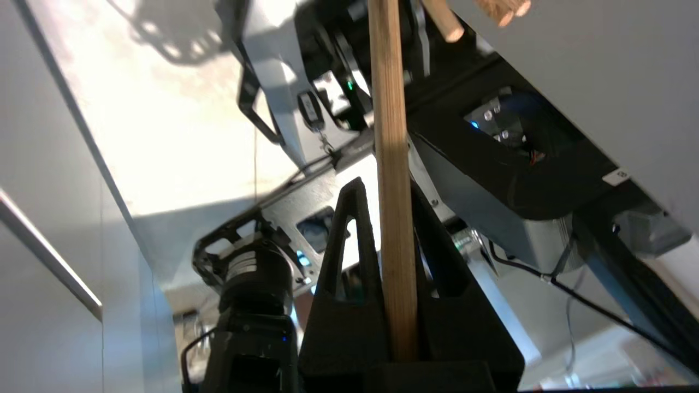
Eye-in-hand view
1. Seen from the camera, which is farther off, point (45, 362) or point (665, 316)?
[A] point (45, 362)
[B] point (665, 316)
[A] point (45, 362)
2. how far away is point (363, 120) from the camera in this shot
[A] 162.8 centimeters
[B] 81.5 centimeters
[C] 325.0 centimeters
[B] 81.5 centimeters
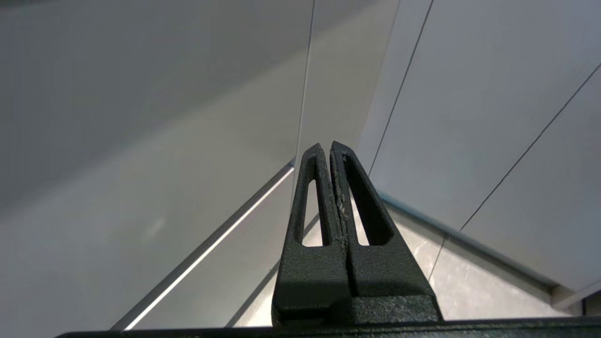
3. Seen from the camera, which is farther off, point (466, 212) or point (484, 76)?
[A] point (484, 76)
[B] point (466, 212)
[B] point (466, 212)
4. how far away is point (589, 238) from the camera in this shot
[A] 263.4 centimeters
[B] 71.5 centimeters
[C] 170.5 centimeters
[D] 110.4 centimeters
[B] 71.5 centimeters
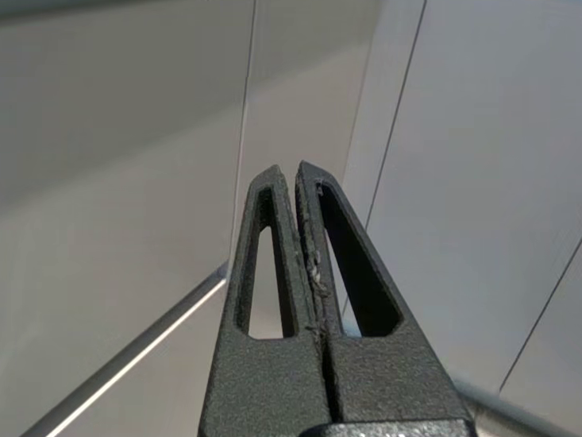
5. Seen from the camera, which is farther off, point (530, 68) or point (575, 388)?
[A] point (575, 388)
[B] point (530, 68)
[A] point (575, 388)
6. how far away is point (527, 178) from the camera in this shot
[A] 134.6 centimeters
[B] 80.4 centimeters
[B] 80.4 centimeters
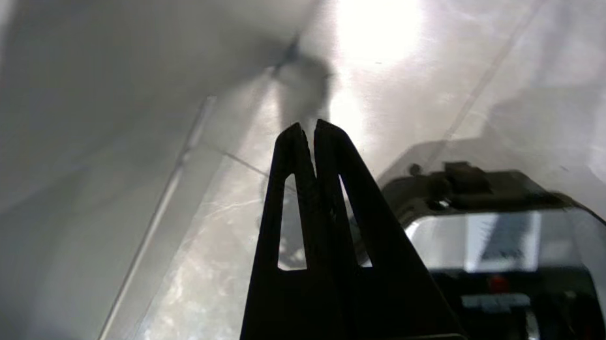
7. Seen from the camera, which is farther off, point (584, 282) or point (404, 128)?
[A] point (404, 128)
[B] point (584, 282)
[A] point (404, 128)
8. how far away is point (461, 107) from the camera in this shot
[A] 85.3 centimeters
[B] 40.7 centimeters
[A] 85.3 centimeters
